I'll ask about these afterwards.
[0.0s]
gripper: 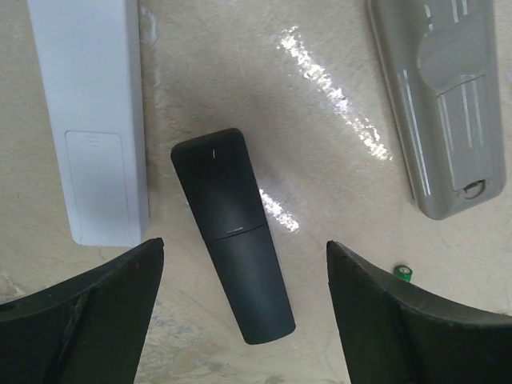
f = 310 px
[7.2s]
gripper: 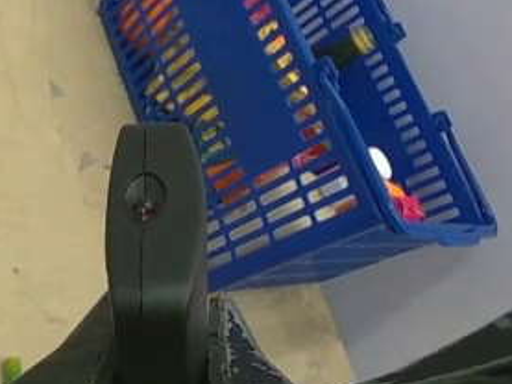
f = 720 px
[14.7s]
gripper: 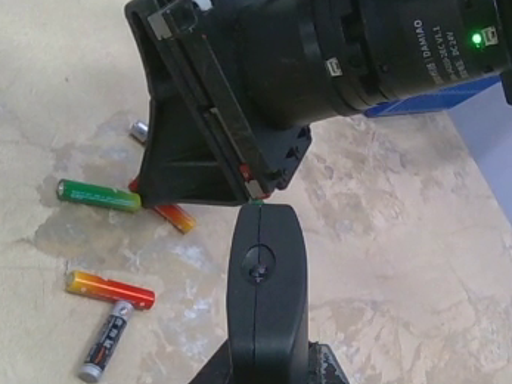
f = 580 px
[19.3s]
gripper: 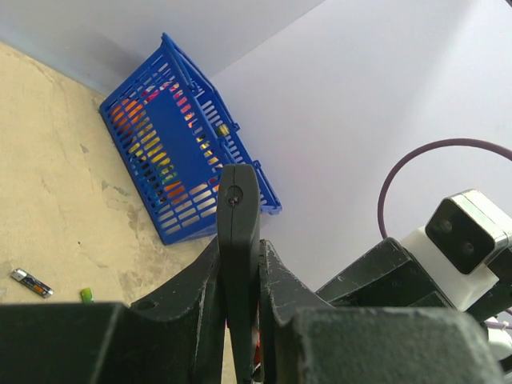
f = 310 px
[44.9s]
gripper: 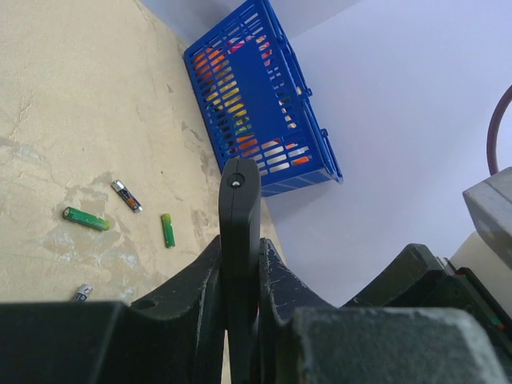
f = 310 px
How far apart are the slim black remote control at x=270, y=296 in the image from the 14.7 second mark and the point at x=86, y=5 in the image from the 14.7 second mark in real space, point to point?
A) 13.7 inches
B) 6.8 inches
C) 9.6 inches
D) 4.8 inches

A

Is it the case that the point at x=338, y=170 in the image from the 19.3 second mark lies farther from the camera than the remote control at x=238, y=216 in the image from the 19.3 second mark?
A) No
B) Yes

B

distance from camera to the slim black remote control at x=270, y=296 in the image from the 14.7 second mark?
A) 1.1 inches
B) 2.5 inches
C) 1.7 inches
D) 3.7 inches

D

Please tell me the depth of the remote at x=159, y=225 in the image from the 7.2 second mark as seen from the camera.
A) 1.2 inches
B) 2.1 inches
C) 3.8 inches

C

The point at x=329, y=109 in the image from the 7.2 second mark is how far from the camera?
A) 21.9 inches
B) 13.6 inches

A

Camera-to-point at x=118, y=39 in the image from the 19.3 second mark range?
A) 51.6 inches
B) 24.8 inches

B

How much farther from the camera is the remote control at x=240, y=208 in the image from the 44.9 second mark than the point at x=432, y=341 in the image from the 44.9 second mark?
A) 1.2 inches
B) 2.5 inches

B

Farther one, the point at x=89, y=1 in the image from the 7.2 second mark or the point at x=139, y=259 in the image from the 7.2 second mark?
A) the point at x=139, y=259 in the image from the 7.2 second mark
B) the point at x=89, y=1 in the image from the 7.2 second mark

B

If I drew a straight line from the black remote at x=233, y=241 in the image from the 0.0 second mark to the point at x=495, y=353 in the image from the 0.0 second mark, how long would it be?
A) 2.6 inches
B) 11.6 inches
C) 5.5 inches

C

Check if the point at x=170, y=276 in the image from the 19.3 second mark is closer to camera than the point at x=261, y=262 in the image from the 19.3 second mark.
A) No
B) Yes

A

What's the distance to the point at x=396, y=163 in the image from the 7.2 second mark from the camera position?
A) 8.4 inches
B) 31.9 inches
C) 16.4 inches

B

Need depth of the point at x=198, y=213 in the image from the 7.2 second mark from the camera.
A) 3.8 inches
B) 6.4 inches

A

